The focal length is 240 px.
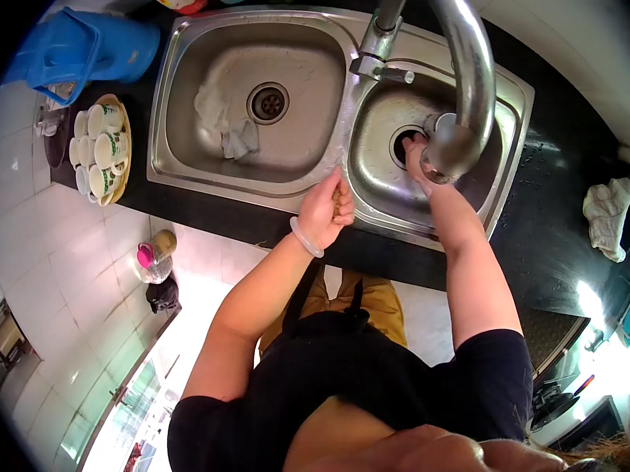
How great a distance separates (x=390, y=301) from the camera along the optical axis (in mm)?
573

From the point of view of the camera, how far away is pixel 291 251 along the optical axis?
0.338 meters

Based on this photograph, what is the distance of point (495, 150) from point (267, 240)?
1.662 feet

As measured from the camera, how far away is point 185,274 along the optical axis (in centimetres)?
157.9

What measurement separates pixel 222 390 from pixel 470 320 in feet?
0.948

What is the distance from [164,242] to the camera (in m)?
1.362

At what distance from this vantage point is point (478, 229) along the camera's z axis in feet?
0.927

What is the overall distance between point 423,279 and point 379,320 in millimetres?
139

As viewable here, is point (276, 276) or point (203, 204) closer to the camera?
point (276, 276)

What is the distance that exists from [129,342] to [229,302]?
196.6 cm

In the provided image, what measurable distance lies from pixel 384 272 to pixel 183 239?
4.972 feet

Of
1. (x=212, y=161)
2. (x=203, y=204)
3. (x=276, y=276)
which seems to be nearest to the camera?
(x=276, y=276)

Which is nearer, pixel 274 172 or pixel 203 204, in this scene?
pixel 203 204

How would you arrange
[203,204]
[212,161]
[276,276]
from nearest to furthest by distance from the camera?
[276,276] < [203,204] < [212,161]

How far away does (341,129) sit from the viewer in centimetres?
37.3

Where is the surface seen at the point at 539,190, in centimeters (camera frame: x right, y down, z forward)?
(45.6, -9.7, 32.7)

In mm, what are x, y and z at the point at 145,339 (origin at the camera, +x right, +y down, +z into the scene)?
(-1511, 881, 1589)

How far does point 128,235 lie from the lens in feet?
4.460

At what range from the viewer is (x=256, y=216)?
0.452 meters

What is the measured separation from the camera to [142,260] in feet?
4.196

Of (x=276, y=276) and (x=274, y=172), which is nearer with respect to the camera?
(x=276, y=276)

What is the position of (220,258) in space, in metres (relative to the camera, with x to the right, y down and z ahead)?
(-0.615, 0.142, 1.482)

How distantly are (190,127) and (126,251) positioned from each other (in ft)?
4.507
